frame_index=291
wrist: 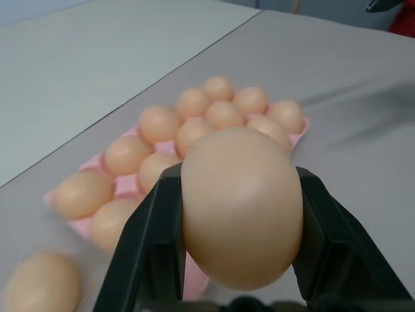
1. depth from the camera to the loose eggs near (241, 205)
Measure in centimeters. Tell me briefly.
Roughly 6.6 centimeters from the viewpoint.
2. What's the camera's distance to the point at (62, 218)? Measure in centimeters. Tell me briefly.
About 20.6 centimeters.
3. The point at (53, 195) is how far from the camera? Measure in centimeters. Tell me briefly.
18.0 centimeters.
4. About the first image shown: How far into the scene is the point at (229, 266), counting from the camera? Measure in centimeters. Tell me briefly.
6.9 centimeters, roughly.
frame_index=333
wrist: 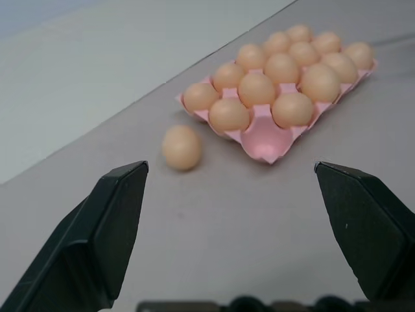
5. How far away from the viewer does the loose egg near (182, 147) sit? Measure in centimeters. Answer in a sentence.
I'd estimate 23.6 centimeters.
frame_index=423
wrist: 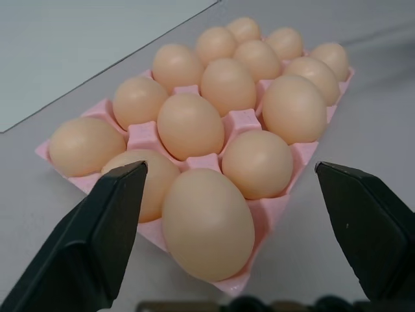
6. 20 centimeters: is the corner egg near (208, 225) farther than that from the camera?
no
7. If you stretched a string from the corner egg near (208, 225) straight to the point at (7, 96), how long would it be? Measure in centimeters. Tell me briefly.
Straight line: 22.8 centimeters.
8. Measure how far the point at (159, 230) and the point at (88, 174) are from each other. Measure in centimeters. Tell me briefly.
Straight line: 5.1 centimeters.
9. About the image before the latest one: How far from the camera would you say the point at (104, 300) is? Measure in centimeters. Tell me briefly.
Somewhere near 6.8 centimeters.
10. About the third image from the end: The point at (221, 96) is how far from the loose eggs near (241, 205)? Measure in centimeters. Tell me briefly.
23.4 centimeters
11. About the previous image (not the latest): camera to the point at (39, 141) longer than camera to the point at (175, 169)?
yes
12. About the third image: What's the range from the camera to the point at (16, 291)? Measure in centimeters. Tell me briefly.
Maybe 5.1 centimeters.
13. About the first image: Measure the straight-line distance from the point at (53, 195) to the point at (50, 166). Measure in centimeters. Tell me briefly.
Best guess: 8.2 centimeters.
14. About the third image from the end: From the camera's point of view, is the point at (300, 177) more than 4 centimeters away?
yes
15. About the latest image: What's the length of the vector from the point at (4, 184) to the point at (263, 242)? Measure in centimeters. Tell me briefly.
About 16.3 centimeters.
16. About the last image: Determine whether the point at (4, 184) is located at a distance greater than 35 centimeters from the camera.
no
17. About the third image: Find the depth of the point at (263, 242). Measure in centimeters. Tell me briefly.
Maybe 12.1 centimeters.
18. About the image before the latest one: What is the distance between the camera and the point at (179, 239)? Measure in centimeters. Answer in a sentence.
The point at (179, 239) sits about 20.2 centimeters away.
